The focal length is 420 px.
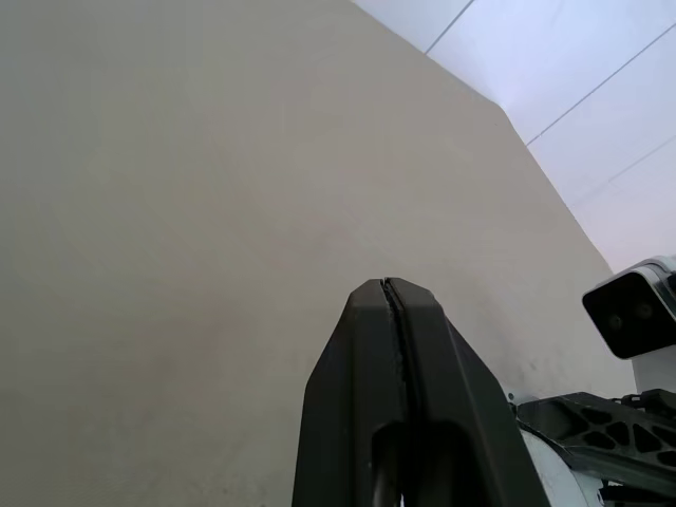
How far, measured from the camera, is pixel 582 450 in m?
0.127

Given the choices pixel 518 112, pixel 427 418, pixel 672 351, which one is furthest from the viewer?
pixel 518 112

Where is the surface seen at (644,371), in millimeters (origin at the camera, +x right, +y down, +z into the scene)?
(159, 60, 212)

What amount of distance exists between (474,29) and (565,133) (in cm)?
33.2

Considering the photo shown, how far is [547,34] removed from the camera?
0.697 meters

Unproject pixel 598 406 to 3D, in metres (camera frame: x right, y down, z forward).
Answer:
(0.089, 0.051, 0.139)

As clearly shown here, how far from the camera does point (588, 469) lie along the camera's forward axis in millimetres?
126

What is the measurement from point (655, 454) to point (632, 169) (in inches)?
37.49

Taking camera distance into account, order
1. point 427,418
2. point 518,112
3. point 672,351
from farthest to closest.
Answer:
point 518,112 → point 672,351 → point 427,418

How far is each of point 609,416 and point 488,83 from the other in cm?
75.0

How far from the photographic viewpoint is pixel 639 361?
21.3cm

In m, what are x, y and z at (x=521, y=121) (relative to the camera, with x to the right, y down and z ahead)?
(0.371, -0.271, 0.832)

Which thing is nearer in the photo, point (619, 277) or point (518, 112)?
point (619, 277)

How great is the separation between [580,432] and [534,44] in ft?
2.495

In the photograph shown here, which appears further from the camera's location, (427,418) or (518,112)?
(518,112)

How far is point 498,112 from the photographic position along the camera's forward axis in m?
0.804

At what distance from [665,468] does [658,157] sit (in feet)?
3.208

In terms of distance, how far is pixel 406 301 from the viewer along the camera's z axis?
0.256ft

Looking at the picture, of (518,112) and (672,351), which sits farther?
(518,112)

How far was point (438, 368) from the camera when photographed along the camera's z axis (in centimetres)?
6.5

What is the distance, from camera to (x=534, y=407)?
142 mm

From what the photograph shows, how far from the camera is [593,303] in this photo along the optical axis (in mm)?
227

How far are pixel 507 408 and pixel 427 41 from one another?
28.11 inches
